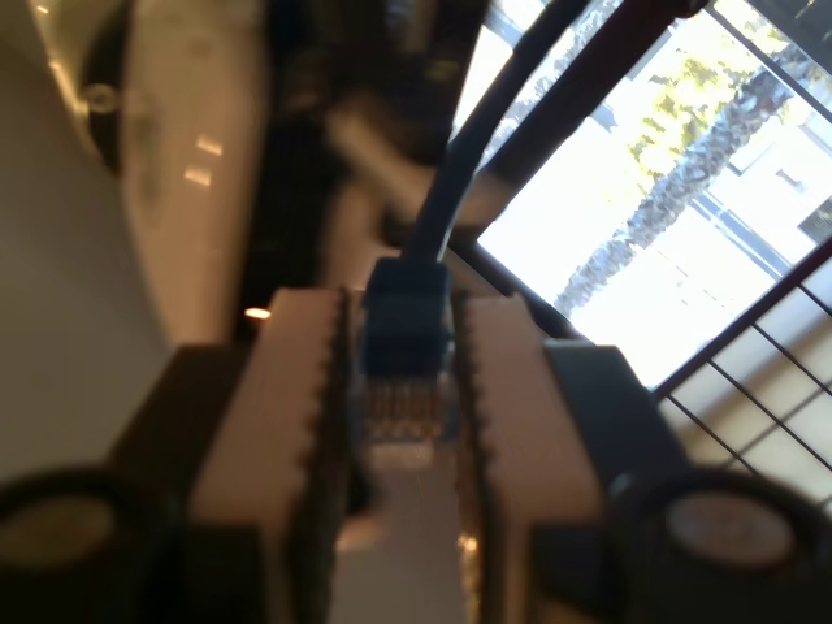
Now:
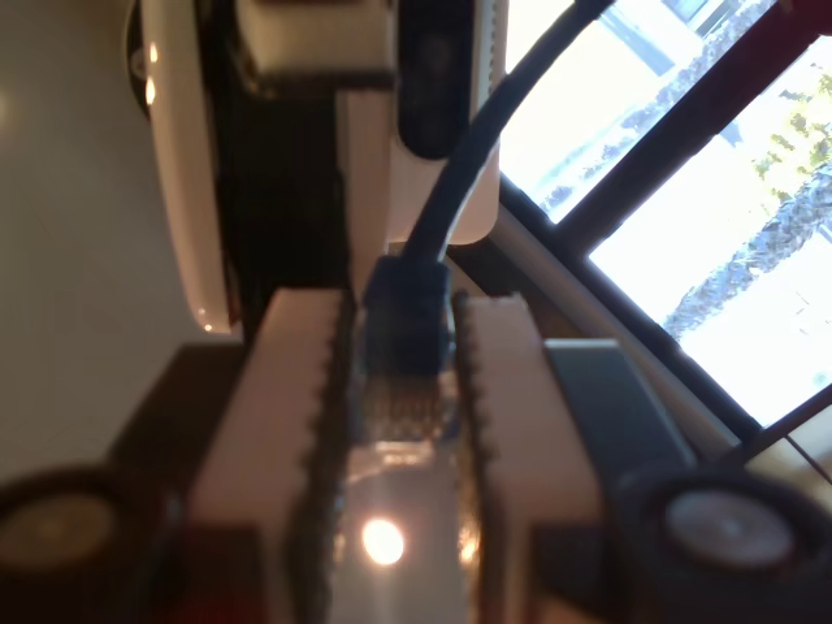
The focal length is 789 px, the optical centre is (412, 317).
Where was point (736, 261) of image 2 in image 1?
[616, 239]
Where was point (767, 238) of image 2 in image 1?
[644, 215]
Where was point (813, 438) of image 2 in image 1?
[692, 395]
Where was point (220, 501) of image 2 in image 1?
on the gripper
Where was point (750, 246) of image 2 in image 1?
[629, 224]
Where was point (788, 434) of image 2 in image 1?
[670, 394]
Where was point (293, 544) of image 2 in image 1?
on the gripper
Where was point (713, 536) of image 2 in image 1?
on the gripper
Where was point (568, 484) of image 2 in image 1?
on the gripper
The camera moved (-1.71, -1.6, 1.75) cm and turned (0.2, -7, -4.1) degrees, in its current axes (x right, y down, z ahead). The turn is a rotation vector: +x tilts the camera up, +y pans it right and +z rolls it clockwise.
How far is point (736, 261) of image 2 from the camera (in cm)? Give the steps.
Match in image 1: (616, 239)
Lens distortion: small
Corrected for the turn = (616, 239) rotated by (-0.2, 7, 4.1) degrees = (728, 258)
Disparity in x = 728 - 736 = -8 px, too small to triangulate
Estimated depth ≈ 307.5 cm
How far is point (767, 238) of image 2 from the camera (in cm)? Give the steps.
Match in image 1: (644, 215)
Lens distortion: small
Corrected for the turn = (644, 215) rotated by (-0.2, 7, 4.1) degrees = (760, 234)
Disparity in x = 760 - 767 = -7 px, too small to triangulate
Estimated depth ≈ 307.6 cm
